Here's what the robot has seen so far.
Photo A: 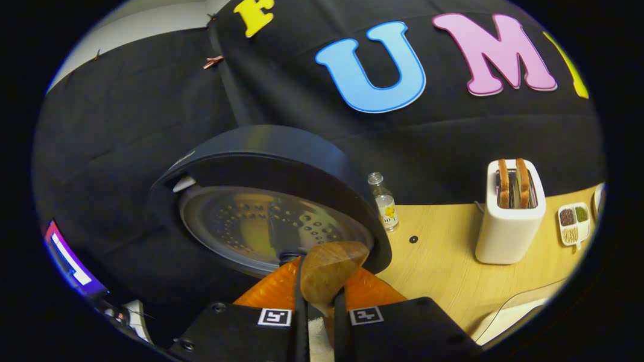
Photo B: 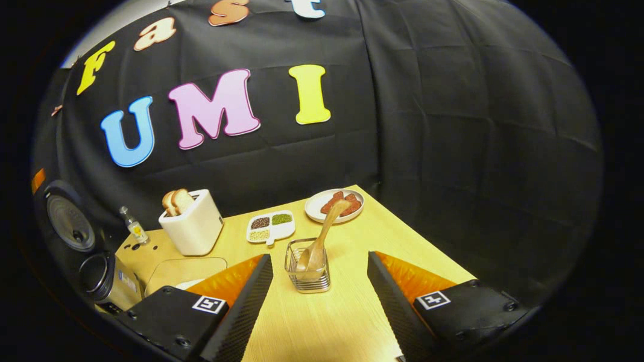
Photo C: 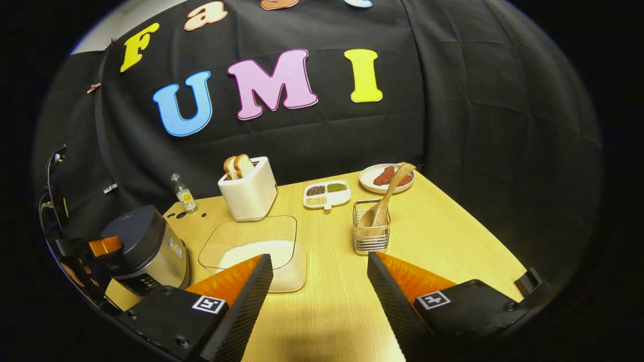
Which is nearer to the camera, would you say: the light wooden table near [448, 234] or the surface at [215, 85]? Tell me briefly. The nearer one is the light wooden table near [448, 234].
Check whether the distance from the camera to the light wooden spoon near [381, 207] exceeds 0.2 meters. Yes.
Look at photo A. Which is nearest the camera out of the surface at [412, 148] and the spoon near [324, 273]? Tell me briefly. It's the spoon near [324, 273].
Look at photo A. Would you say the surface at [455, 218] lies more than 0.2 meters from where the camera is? Yes.
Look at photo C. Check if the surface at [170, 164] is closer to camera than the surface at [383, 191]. No.
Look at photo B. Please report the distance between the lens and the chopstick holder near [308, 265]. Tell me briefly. I'd say 0.329 meters.
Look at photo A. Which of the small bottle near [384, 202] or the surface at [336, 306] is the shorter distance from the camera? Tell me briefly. The surface at [336, 306], it seems.
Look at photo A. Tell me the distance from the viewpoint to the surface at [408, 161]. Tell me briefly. About 0.549 meters.
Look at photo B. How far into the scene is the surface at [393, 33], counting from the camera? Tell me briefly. Around 0.690 meters.
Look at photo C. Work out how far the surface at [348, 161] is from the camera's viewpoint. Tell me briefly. The surface at [348, 161] sits about 0.939 meters away.
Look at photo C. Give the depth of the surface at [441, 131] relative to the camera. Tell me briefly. Roughly 0.883 meters from the viewpoint.
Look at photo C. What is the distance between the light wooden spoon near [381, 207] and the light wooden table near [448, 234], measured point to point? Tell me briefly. 0.207 meters
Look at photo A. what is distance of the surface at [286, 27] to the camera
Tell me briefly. Close to 0.432 meters.
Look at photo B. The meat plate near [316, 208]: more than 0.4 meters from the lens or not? Yes.
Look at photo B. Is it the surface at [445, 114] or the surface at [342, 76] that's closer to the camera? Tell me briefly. The surface at [445, 114] is nearer.
